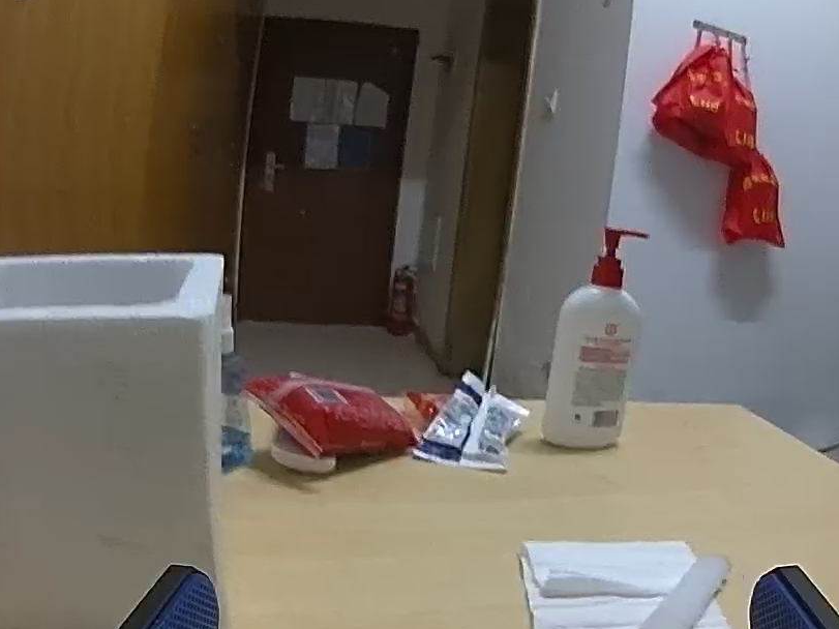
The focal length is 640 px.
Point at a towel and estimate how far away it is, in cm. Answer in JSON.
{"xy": [607, 587], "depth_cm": 35.1}
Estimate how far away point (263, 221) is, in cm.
389.9
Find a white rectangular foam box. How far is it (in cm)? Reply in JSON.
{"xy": [38, 405], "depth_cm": 20.2}
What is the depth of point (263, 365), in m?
3.172
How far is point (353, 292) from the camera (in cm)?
419.8
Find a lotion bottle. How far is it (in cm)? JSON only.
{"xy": [595, 339], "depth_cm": 54.3}
